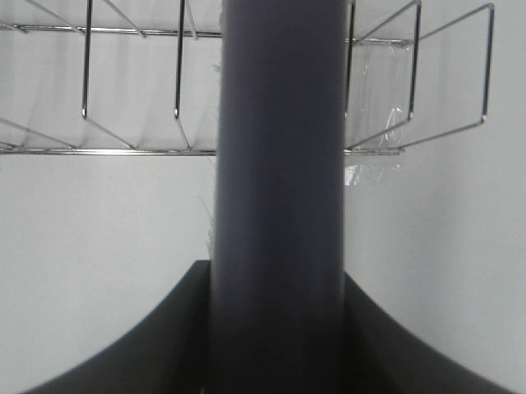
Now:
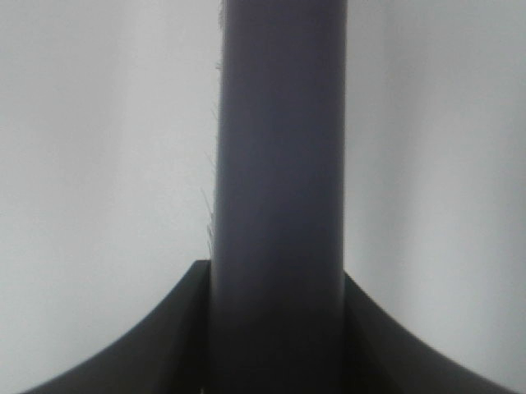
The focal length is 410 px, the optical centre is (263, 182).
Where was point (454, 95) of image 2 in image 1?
hidden
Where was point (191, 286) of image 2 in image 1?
on the gripper
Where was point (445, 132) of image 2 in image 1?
hidden
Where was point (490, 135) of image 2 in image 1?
hidden
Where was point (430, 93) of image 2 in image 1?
hidden
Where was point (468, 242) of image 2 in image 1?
out of view
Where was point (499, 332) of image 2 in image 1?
out of view
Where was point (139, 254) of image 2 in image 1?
out of view
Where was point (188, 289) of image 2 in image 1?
on the gripper
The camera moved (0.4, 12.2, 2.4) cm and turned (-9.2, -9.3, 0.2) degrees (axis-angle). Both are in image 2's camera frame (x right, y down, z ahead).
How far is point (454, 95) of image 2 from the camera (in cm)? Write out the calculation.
Match in image 1: hidden, so can't triangulate
Estimated depth ≈ 27.2 cm
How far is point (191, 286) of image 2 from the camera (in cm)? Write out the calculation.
Match in image 1: it moves with the camera, so can't triangulate
Estimated depth ≈ 9.8 cm
